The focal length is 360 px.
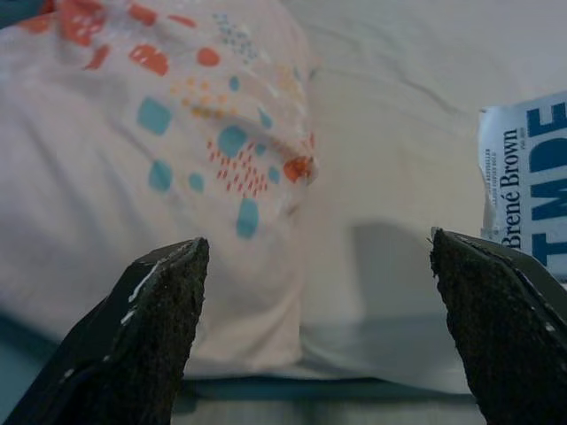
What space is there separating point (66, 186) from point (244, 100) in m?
0.20

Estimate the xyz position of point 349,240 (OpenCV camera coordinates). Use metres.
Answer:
(0.080, 0.035, 0.451)

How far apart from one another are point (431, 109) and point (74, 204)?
537 millimetres

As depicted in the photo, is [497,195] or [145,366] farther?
[497,195]

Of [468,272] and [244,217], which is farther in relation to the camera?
[244,217]

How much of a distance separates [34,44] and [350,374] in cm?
45.8

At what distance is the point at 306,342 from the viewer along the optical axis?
1.346 ft

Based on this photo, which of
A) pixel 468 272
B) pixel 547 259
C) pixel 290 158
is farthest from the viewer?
pixel 290 158

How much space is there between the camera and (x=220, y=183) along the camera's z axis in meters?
0.32

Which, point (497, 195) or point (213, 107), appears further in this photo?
point (213, 107)

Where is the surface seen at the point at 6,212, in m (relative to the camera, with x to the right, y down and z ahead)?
(-0.177, 0.000, 0.228)

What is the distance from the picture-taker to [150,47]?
321 millimetres

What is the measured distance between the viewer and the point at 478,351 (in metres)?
0.08

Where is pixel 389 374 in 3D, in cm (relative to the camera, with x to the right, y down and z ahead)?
(12.4, 19.4, 42.9)

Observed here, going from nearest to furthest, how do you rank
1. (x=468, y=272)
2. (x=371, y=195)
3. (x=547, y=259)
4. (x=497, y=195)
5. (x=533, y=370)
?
1. (x=533, y=370)
2. (x=468, y=272)
3. (x=547, y=259)
4. (x=497, y=195)
5. (x=371, y=195)

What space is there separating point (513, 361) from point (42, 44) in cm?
36.3

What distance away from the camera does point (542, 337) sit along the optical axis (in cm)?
6.1

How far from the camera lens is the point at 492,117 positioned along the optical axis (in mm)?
276

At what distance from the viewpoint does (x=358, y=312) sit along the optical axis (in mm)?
395

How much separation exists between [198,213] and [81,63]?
0.499 ft

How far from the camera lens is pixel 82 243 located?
248 millimetres

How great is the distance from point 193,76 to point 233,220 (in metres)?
0.14

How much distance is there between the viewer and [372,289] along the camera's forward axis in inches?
16.05
